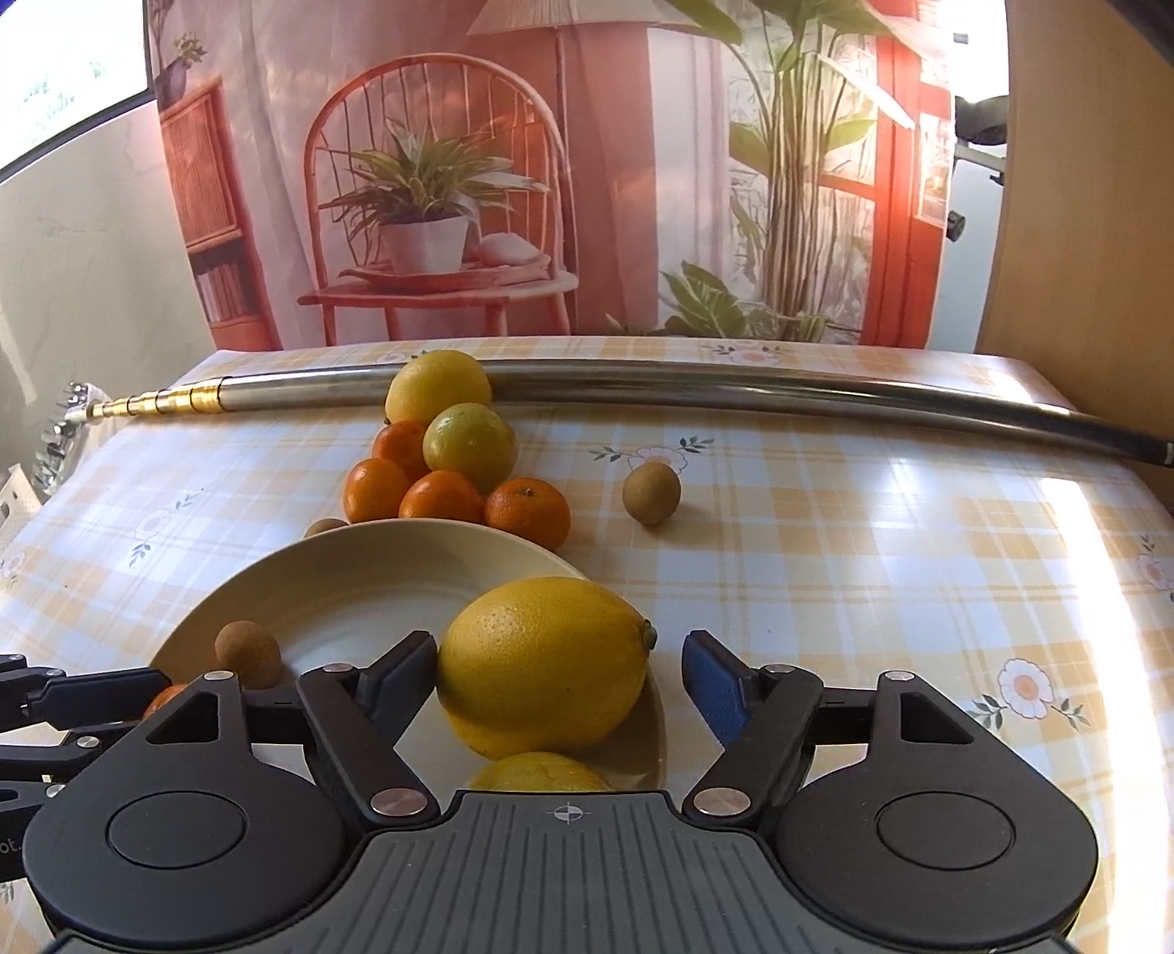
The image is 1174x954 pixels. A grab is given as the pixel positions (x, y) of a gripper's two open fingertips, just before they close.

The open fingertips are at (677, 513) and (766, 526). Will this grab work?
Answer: No

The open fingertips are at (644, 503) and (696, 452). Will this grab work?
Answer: No

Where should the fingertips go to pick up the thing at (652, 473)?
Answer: [[607, 503], [695, 508]]

